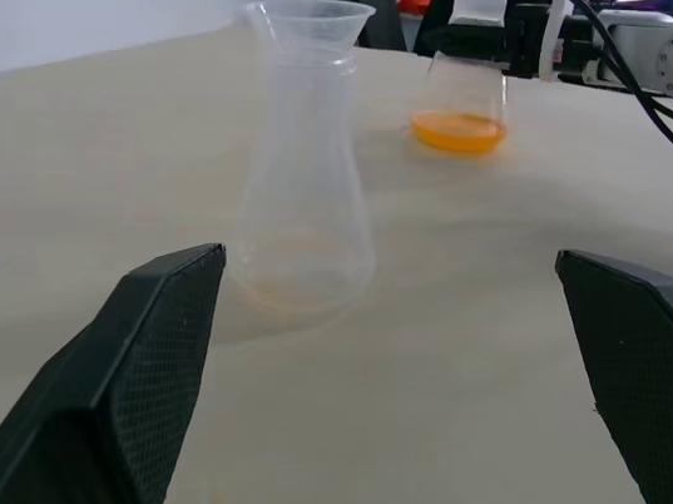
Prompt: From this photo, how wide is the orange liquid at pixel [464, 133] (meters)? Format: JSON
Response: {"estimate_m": 0.033}

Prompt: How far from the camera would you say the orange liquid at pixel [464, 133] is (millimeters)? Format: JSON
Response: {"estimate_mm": 426}

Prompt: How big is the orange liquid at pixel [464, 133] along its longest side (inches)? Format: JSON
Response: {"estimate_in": 3.2}

